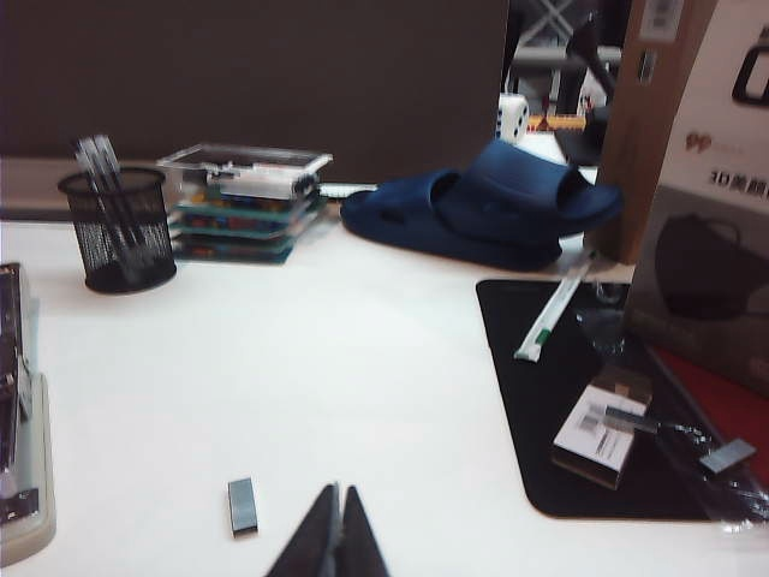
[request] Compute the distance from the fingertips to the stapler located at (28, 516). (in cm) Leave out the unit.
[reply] 26.6
